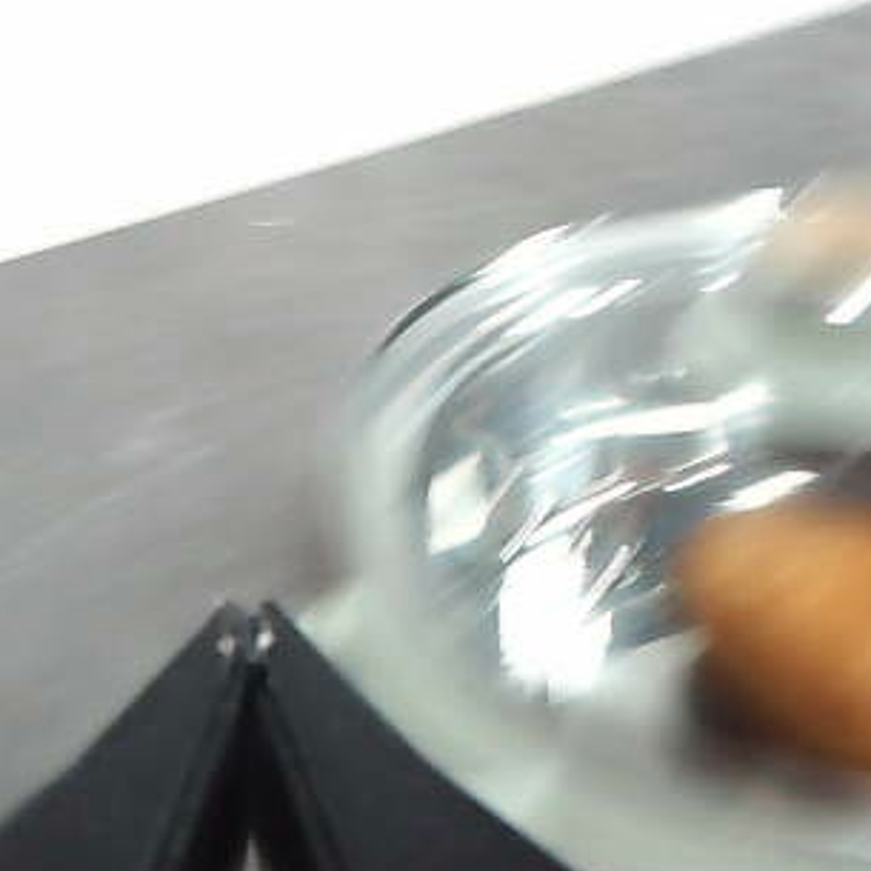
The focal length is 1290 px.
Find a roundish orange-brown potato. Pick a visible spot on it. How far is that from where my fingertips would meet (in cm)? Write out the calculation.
Where the fingertips would meet: at (246, 645), depth ≈ 13.3 cm
Roundish orange-brown potato: at (863, 632), depth ≈ 30.7 cm
Forward = object depth − fingertip depth = 30.7 − 13.3 = 17.4 cm
Right of the fingertips ≈ 14.5 cm
Down from the fingertips ≈ 3.2 cm
Total distance = √(forward² + right² + down²) = √(17.4² + 14.5² + 3.2²) = 22.9 cm
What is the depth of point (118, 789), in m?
0.09
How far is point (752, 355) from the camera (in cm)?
28.8
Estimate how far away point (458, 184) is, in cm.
78.5
